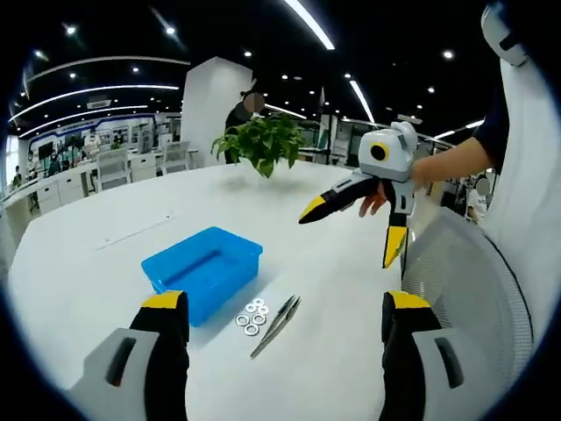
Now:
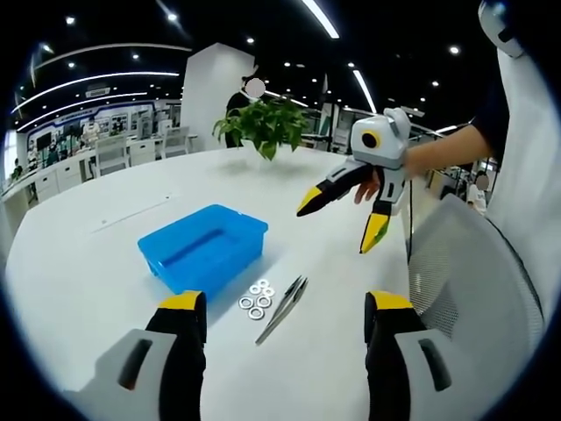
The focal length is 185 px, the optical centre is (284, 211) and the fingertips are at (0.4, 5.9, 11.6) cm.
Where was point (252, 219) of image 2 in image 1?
[247, 242]
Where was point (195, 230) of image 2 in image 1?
[194, 251]
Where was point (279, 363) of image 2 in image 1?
[271, 376]
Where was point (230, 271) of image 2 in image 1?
[227, 291]
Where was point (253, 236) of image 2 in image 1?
[249, 258]
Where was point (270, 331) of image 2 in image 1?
[264, 346]
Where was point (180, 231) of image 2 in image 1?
[180, 252]
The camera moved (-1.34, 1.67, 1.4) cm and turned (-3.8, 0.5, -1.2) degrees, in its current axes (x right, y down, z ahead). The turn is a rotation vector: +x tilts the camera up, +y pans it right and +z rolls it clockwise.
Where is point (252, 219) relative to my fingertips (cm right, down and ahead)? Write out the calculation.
In image 1: (247, 242)
Lens distortion: small
Without the rotation = (247, 242) rotated by (3.8, -0.5, 1.2) degrees = (245, 229)
Shift in y = 229 - 219 = 10 px
Pixels from centre = 229 - 211 = 18 px
Depth = (focal length * move down - pixels from centre * move ahead) / shift = (185 * 1.67 - 18 * 1.4) / 10 = (308.95 - 25.2) / 10 = 283.75 / 10 = 28.4 cm
Right of the camera = (x - centre x) * depth / focal length = (252 - 284) * 28.4 / 185 = -4.9 cm
Down from the camera = (y - centre y) * depth / focal length = (219 - 211) * 28.4 / 185 = 1.2 cm
Offset = (right, down, depth) - fingertips = (-4.9, 1.2, 28.4) - (0.4, 5.9, 11.6) = (-5.3, -4.7, 16.8) cm
Between the fingers? no
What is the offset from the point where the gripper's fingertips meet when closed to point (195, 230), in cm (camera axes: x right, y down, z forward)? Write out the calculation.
In image 1: (194, 251)
Lens distortion: small
Without the rotation = (194, 251) rotated by (3.8, -0.5, 1.2) degrees = (192, 237)
Shift in y = 237 - 230 = 7 px, too small to triangulate
Estimated depth ~ 28.8 cm
Right of the camera ~ -15.1 cm
Down from the camera ~ 3.3 cm
Offset = (right, down, depth) - fingertips = (-15.1, 3.3, 28.8) - (0.4, 5.9, 11.6) = (-15.5, -2.6, 17.2) cm
Between the fingers? no
